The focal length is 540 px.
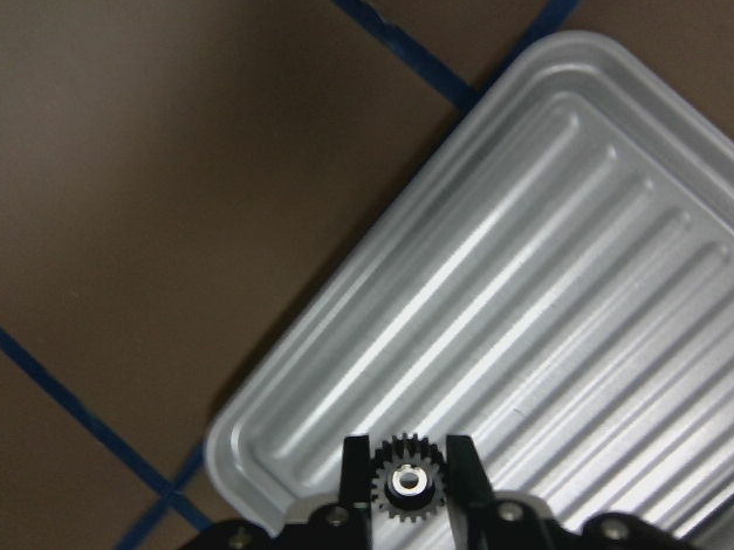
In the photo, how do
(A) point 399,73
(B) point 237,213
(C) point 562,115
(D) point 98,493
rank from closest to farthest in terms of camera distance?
1. (C) point 562,115
2. (A) point 399,73
3. (B) point 237,213
4. (D) point 98,493

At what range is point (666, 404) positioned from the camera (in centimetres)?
23.7

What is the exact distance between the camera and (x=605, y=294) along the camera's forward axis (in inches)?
9.20

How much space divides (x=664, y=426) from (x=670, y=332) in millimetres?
42

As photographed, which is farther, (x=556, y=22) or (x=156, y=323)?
(x=156, y=323)

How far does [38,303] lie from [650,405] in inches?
11.84

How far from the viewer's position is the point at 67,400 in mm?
291

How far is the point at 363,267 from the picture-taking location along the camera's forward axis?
0.793ft

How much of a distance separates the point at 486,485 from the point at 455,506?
11mm

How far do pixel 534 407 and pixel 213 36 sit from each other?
22.2cm

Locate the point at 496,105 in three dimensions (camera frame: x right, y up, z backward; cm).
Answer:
(5.3, 6.9, -22.3)

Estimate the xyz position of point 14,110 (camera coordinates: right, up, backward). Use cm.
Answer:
(-17.1, 8.0, -26.3)

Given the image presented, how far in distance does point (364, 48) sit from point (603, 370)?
0.579 ft

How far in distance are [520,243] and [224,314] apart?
0.14 meters

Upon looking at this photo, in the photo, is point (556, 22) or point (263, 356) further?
point (263, 356)

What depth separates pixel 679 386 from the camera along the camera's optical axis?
0.23 metres

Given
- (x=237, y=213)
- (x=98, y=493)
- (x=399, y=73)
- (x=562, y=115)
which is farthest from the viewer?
(x=98, y=493)

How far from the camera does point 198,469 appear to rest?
28.2 centimetres

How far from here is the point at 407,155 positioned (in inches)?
9.60

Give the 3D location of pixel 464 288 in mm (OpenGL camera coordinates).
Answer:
(43, -6, -242)

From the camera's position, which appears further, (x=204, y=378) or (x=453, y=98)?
(x=204, y=378)

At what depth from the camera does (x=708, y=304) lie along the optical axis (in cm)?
22.8

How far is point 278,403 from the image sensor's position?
26.4 cm
